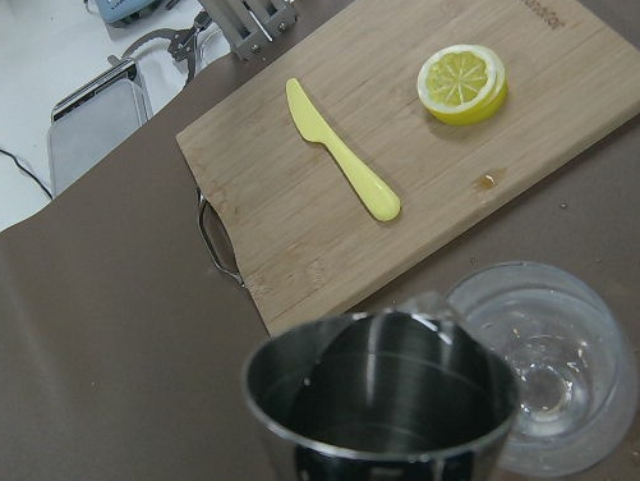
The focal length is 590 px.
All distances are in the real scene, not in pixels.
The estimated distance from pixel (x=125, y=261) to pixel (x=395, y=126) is 27.6 centimeters.
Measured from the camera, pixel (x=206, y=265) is 50.9 centimeters away.
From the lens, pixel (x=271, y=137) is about 50.6 centimeters away.
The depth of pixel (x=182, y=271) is 51.7 centimeters.
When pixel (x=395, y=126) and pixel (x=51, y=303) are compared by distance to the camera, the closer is pixel (x=395, y=126).
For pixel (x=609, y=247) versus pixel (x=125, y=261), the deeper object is pixel (x=125, y=261).
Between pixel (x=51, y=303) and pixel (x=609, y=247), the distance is 48.2 centimeters.
